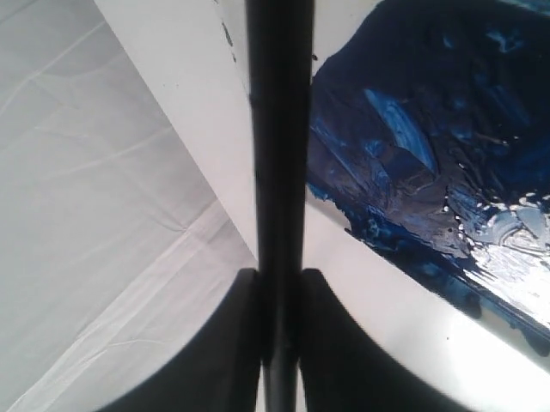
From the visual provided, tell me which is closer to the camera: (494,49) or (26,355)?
(494,49)

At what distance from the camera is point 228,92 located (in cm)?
30.4

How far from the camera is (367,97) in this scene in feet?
0.599

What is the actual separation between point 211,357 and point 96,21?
0.466 meters

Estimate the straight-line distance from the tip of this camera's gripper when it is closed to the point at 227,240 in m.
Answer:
0.664

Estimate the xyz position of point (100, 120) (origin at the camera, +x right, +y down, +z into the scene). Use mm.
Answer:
(-208, -79, 508)

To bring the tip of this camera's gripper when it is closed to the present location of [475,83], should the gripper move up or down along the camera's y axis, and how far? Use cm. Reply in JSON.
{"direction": "up", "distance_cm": 6.5}

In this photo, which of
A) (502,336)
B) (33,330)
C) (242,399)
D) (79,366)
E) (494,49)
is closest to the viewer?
(242,399)

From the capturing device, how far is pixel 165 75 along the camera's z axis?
1.284ft

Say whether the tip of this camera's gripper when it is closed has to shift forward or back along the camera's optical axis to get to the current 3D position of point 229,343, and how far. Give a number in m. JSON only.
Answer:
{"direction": "back", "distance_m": 0.040}

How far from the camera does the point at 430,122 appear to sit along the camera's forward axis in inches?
6.43

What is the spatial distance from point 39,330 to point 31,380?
0.311 ft

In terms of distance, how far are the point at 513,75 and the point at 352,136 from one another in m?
0.094

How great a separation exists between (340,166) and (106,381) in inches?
26.93

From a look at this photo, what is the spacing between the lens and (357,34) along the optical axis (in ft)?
0.530

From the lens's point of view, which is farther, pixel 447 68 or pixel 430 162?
pixel 430 162

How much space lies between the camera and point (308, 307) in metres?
0.094

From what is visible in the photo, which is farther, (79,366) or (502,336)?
(79,366)

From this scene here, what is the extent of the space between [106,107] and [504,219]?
457 mm

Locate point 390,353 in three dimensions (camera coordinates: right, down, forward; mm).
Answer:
(131, 188, 481)

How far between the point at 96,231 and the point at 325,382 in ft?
1.854

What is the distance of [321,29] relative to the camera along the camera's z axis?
175 mm

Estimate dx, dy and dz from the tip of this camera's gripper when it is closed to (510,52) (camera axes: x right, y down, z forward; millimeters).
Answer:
(65, -70, 0)

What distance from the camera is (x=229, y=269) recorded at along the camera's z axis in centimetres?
82.2

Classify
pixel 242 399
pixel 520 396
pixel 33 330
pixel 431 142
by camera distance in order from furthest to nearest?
pixel 33 330 → pixel 520 396 → pixel 431 142 → pixel 242 399

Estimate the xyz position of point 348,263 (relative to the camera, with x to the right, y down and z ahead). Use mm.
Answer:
(64, 67, 370)

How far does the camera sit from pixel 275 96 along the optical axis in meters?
0.079
